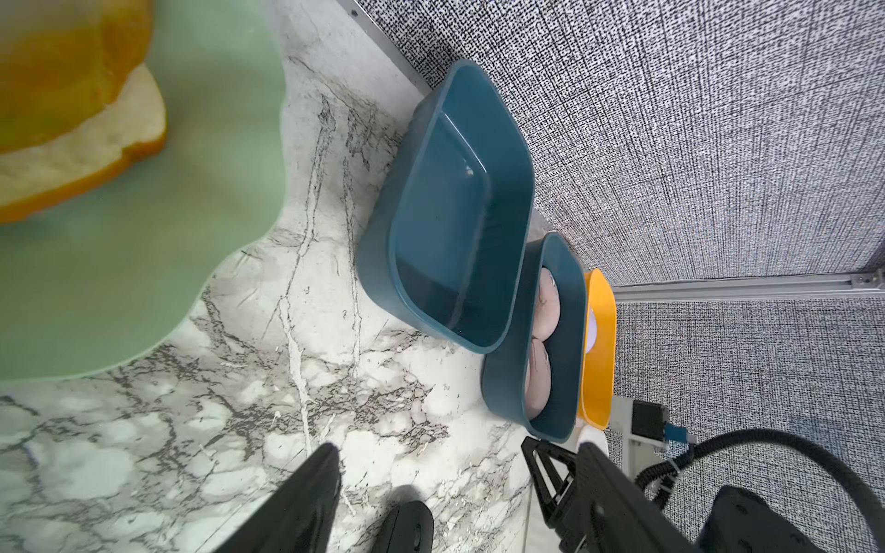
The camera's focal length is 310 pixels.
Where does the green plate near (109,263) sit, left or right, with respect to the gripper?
For the green plate near (109,263), it's left.
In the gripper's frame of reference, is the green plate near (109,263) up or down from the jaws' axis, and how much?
The gripper should go 3.2 cm up.
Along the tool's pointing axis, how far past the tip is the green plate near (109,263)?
6.5 cm.
